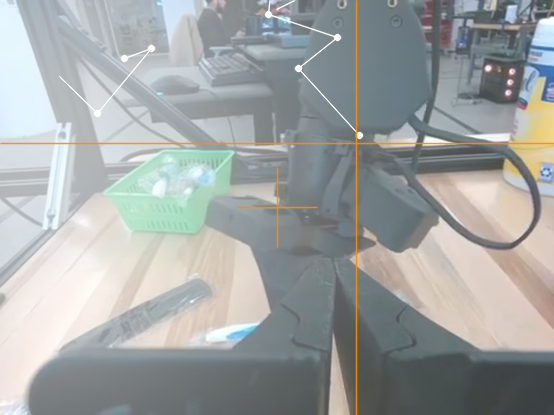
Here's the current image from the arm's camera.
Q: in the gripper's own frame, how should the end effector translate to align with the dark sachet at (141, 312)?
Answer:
0.149 m left and 0.146 m down
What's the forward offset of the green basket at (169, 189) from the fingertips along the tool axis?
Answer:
0.302 m
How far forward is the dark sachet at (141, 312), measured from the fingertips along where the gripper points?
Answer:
0.183 m
